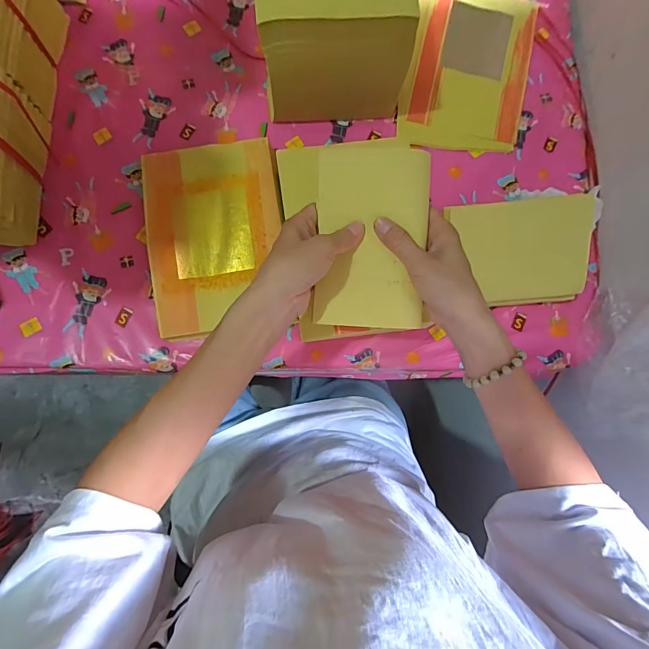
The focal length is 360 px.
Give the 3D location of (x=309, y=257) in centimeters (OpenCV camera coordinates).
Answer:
(-1.2, -5.5, 29.5)

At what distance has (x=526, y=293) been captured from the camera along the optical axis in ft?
1.582

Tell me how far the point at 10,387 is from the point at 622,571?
1433 millimetres

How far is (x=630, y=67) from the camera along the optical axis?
1.519 ft

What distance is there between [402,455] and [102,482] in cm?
41.7

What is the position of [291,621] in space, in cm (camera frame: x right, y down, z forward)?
(-1.9, 16.8, 20.4)

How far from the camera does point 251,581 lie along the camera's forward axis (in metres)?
0.229

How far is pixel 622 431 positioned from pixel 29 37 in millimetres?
841

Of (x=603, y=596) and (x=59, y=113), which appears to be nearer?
(x=603, y=596)

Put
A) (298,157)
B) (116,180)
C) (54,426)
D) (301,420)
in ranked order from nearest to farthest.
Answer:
(298,157), (116,180), (301,420), (54,426)

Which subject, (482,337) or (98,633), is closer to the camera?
(98,633)

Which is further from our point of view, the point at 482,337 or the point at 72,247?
the point at 72,247

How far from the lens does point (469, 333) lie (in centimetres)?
31.7

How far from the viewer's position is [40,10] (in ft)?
1.447

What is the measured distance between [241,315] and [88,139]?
376 mm

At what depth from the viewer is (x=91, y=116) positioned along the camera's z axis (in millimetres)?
467

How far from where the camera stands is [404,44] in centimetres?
37.8

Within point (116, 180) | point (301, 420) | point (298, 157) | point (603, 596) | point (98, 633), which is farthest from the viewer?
point (301, 420)

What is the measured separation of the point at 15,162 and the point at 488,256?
58.6cm

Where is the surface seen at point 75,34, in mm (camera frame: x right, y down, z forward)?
(-334, -389, 481)

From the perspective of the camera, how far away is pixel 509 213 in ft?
1.555

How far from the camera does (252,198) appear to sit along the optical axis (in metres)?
0.442

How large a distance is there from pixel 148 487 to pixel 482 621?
240 millimetres
